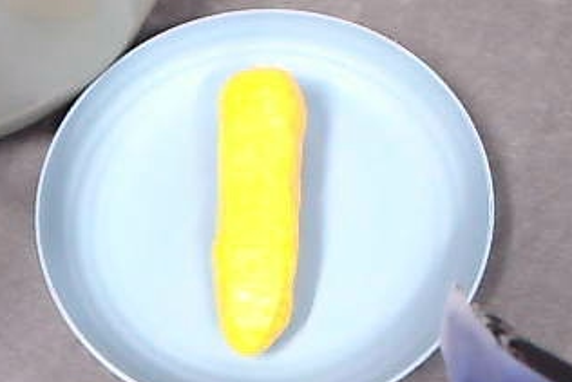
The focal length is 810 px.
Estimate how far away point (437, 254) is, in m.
0.353
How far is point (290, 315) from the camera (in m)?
0.339
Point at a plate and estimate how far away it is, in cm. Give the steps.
Position in the image: (118, 283)
Edges: (35, 215), (495, 215)
Size in pixels = 495 − 35 = 460 px
Physical size ≈ 20.1 cm
Distance from the camera = focal length × physical size / size in pixels = 810 × 20.1 / 460 = 35.4 cm
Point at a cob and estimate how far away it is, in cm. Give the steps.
Position in the image: (257, 209)
Edges: (253, 356), (264, 68)
Size in pixels = √((264 − 253)² + (356 − 68)²) = 288 px
Physical size ≈ 12.8 cm
Distance from the camera = focal length × physical size / size in pixels = 810 × 12.8 / 288 = 36.0 cm
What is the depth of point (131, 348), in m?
0.351
